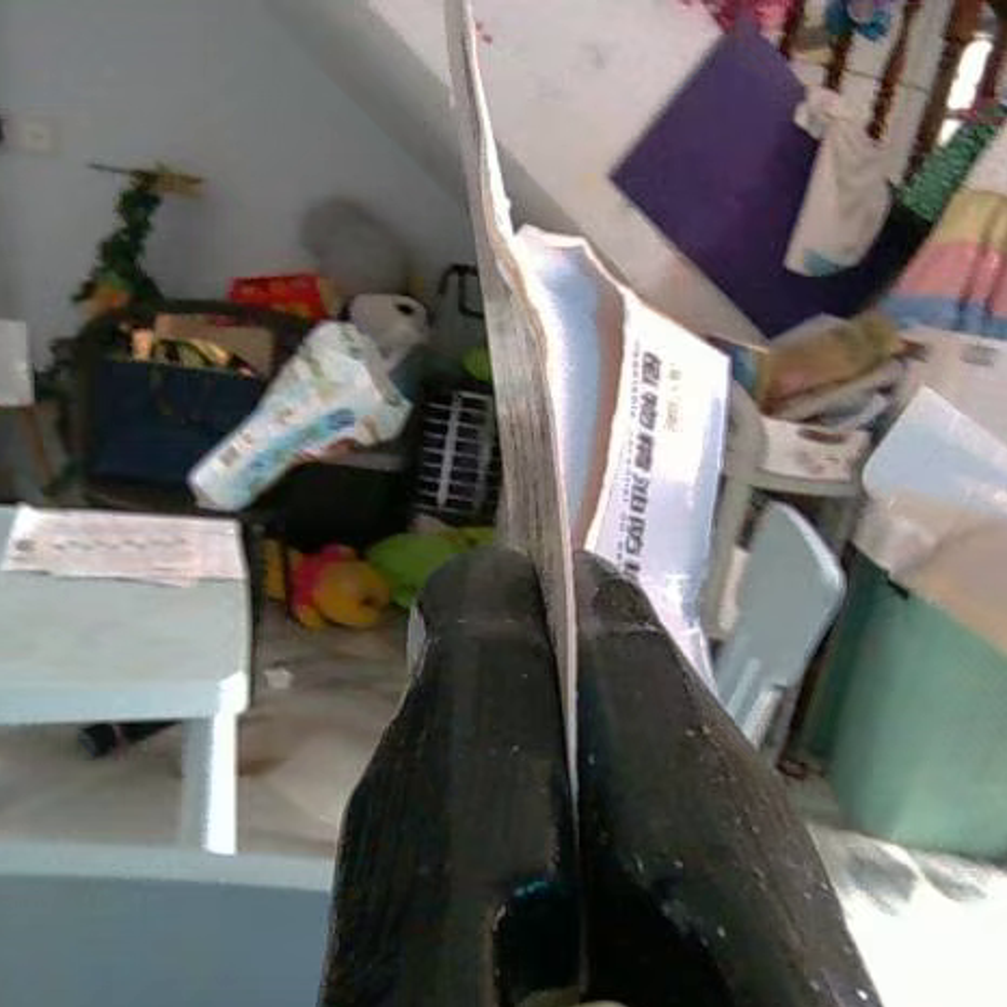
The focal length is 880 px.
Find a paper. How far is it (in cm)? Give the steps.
Position in the image: (96, 545)
Edge pixels: (9, 540), (239, 555)
Apparent span = √((239 − 9)² + (555 − 540)²) = 230 px
True span ≈ 29.9 cm
Distance from the camera = focal length × true span / apparent span = 880 × 29.9 / 230 = 114.4 cm
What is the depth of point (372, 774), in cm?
6.6
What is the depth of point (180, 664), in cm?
96.7
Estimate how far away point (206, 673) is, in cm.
96.1
